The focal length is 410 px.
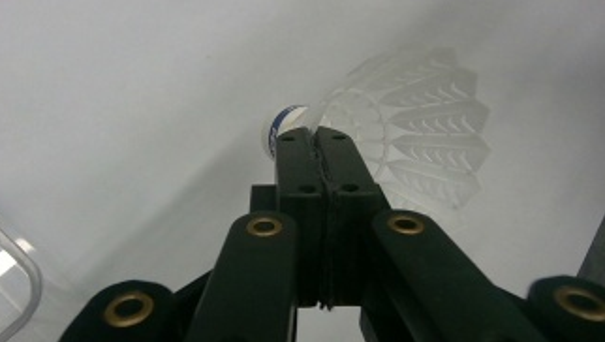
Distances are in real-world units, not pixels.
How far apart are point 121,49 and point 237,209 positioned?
0.111 m

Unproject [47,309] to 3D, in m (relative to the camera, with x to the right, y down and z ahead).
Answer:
(-0.104, 0.057, 0.160)

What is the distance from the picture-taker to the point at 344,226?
0.275 ft

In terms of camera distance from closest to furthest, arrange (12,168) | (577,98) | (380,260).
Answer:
1. (380,260)
2. (12,168)
3. (577,98)

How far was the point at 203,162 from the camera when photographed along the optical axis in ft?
0.670

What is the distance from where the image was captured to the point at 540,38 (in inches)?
12.21

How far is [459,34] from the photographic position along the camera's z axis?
291mm

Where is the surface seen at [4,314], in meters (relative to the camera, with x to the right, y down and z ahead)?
(-0.119, 0.058, 0.155)

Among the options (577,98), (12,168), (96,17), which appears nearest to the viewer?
(12,168)

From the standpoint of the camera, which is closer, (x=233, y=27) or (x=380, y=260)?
(x=380, y=260)

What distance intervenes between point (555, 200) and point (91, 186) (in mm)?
257

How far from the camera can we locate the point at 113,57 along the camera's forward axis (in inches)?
8.52

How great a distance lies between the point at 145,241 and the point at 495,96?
9.11 inches

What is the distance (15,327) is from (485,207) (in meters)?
0.235

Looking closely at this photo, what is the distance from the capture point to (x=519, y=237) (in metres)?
0.232

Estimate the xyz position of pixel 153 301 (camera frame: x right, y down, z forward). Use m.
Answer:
(-0.023, 0.020, 0.060)

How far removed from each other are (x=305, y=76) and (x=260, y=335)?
205 mm

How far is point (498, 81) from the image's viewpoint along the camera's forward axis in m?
0.280

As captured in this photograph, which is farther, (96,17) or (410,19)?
(410,19)

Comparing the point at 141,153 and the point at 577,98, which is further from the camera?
the point at 577,98

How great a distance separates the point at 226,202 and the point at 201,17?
118 millimetres

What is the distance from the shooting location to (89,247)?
0.174 m

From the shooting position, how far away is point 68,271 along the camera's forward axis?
16.8cm
